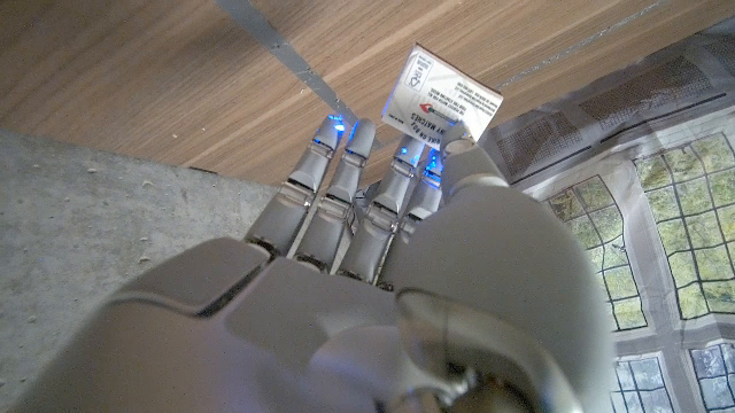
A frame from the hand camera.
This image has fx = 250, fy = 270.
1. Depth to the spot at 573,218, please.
60 centimetres
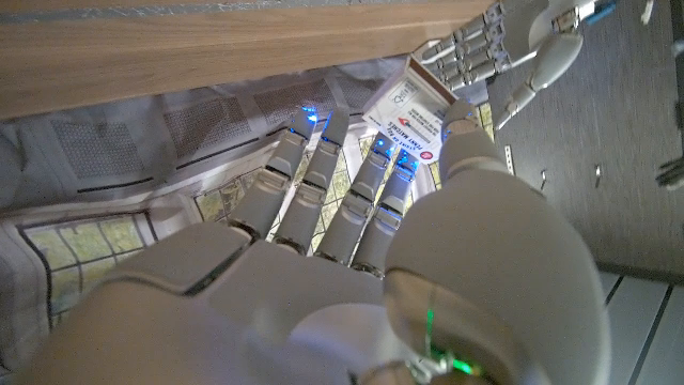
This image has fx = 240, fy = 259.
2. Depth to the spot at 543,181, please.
187 centimetres
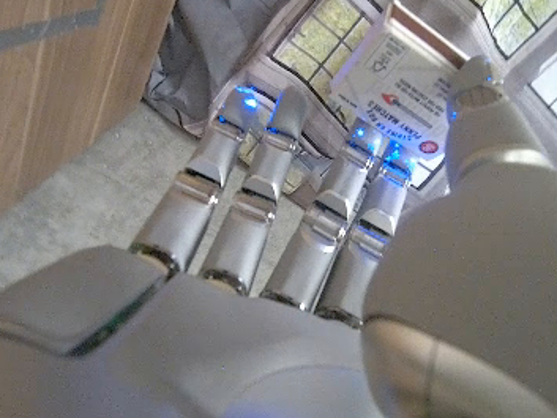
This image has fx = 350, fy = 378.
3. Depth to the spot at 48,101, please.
43 centimetres
